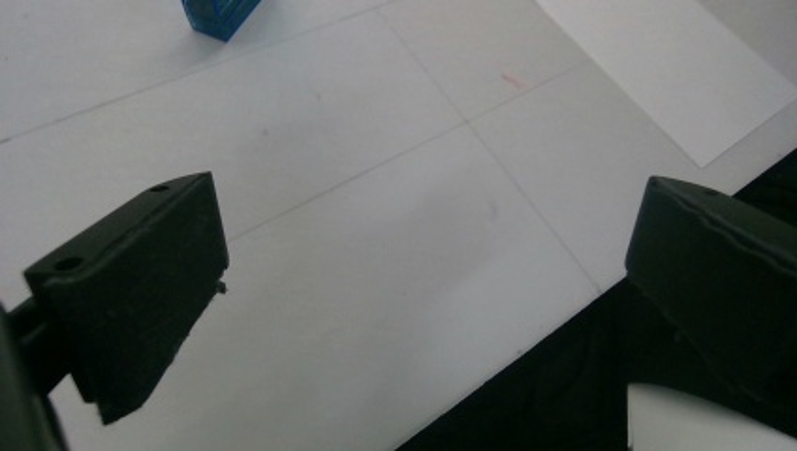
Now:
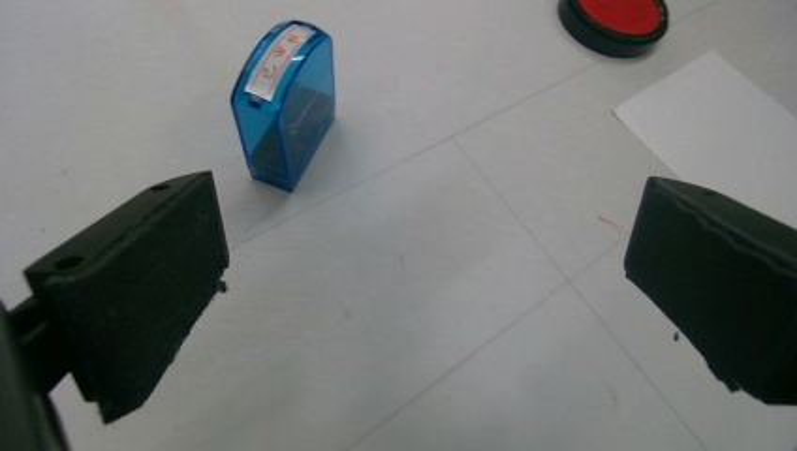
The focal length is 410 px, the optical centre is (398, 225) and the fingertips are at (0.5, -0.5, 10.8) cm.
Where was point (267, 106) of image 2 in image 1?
out of view
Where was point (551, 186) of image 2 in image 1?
[462, 50]
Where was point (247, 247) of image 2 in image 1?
[183, 81]
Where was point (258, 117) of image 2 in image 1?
out of view
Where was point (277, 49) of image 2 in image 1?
out of view
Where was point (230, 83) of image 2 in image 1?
out of view
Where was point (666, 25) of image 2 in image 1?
out of view
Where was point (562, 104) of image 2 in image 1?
out of view
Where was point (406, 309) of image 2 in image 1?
[318, 133]
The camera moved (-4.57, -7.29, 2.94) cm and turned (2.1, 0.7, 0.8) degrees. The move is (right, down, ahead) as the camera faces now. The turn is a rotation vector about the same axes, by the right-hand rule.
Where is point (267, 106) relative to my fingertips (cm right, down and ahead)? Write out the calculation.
In image 1: out of view, so can't triangulate
Estimated depth ~ 14.3 cm
Right of the camera = (x - centre x) * depth / focal length = (267 - 398) * 14.3 / 410 = -4.6 cm
Down from the camera = (y - centre y) * depth / focal length = (106 - 225) * 14.3 / 410 = -4.2 cm
Offset = (right, down, depth) - fingertips = (-4.6, -4.2, 14.3) - (0.5, -0.5, 10.8) = (-5.1, -3.7, 3.5) cm
Is that point where the fingertips would close? no
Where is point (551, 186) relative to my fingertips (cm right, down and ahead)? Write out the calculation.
In image 1: (462, 50)
Lens distortion: small
Without the rotation = (462, 50) rotated by (-2.1, -0.7, -0.8) degrees = (454, 67)
Parallax in y = 67 - 186 = -119 px
Pixels from centre = 67 - 225 = -158 px
Depth = (focal length * move down - pixels from centre * move ahead) / parallax = (410 * (-7.29) - (-158) * 2.94) / (-119) = (-2988.9 - (-464.52)) / (-119) = -2524.38 / (-119) = 21.2 cm
Right of the camera = (x - centre x) * depth / focal length = (551 - 398) * 21.2 / 410 = 7.9 cm
Down from the camera = (y - centre y) * depth / focal length = (186 - 225) * 21.2 / 410 = -2.0 cm
Offset = (right, down, depth) - fingertips = (7.9, -2.0, 21.2) - (0.5, -0.5, 10.8) = (7.4, -1.5, 10.4) cm
Is that point where the fingertips would close? no
